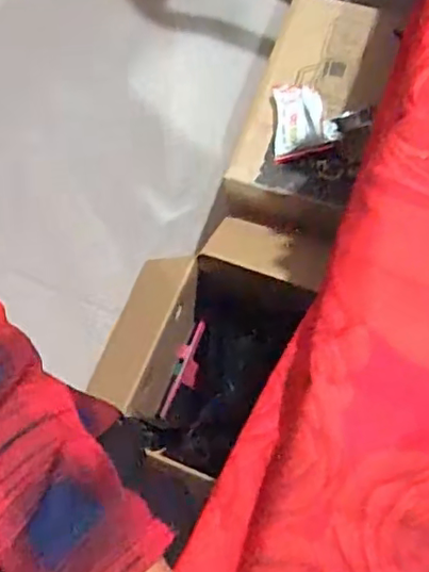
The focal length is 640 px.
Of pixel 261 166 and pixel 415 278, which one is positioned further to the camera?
pixel 261 166

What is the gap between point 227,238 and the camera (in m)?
0.81

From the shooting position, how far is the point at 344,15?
89.6cm

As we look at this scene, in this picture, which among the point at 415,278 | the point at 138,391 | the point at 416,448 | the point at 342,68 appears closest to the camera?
the point at 416,448

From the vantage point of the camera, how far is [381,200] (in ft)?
1.35

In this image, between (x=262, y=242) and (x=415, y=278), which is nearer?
(x=415, y=278)

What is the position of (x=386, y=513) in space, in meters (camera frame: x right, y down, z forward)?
(0.089, 0.118, 0.336)

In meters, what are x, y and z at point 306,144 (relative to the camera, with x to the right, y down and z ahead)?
(0.115, -0.178, 0.795)

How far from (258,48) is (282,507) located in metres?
1.00

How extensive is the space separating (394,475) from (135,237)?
776 mm

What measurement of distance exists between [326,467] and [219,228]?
50.3cm

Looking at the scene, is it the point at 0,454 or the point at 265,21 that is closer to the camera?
the point at 0,454

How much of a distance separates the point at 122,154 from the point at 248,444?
103.5 cm

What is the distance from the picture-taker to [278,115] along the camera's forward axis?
2.684 feet

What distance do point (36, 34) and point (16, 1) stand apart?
8.9 cm

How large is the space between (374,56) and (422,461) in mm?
674

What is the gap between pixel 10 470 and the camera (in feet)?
0.80

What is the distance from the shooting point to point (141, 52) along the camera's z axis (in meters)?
1.33

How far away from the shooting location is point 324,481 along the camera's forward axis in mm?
343

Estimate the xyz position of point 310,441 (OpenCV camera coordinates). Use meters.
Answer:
(0.053, 0.085, 0.356)

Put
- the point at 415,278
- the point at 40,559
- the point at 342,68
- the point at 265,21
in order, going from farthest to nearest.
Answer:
1. the point at 265,21
2. the point at 342,68
3. the point at 415,278
4. the point at 40,559

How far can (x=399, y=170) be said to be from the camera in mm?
417

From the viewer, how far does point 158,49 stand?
4.235 feet
